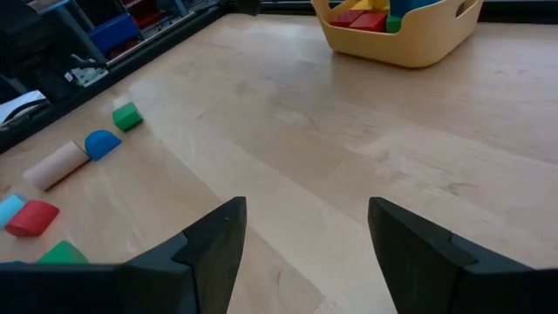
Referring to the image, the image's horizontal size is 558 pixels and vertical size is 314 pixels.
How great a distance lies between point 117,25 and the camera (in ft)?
10.032

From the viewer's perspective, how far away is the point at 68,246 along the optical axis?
0.217 metres

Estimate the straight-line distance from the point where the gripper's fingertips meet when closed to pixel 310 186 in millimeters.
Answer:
99

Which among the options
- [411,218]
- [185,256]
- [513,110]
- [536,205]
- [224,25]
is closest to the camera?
[185,256]

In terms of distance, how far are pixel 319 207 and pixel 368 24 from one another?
0.662 ft

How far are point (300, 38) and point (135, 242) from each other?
1.072 ft

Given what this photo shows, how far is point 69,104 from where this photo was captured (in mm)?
506

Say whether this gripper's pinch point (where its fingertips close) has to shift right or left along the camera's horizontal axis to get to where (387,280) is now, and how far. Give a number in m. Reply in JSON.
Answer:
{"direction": "right", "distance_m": 0.024}

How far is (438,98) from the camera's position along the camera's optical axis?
227 millimetres

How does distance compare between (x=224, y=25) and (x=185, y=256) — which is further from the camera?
(x=224, y=25)

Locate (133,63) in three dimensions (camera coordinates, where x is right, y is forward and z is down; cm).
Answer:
(-28.6, 55.2, -18.5)

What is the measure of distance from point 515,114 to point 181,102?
352mm

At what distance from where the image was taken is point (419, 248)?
0.239 ft

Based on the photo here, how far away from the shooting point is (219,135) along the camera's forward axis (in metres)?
0.295

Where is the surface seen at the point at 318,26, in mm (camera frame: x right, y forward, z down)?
(55, 408, -189)

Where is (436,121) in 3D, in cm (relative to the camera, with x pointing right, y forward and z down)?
(11.7, 21.1, -2.7)

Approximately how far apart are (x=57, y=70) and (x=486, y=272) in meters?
0.637

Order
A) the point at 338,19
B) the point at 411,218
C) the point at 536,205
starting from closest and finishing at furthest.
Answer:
the point at 411,218 → the point at 536,205 → the point at 338,19

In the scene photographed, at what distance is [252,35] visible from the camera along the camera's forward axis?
0.475 m

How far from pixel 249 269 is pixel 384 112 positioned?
16.2 cm

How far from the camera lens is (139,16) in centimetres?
327.5

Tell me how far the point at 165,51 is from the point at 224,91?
303mm

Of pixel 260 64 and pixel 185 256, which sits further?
pixel 260 64

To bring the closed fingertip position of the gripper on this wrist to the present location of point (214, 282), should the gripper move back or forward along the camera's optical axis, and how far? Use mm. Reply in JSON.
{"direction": "back", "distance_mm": 36}

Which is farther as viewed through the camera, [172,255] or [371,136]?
[371,136]

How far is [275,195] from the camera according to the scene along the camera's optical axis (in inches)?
8.35

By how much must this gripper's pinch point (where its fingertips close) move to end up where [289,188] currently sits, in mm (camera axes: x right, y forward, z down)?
(-3, 103, 4)
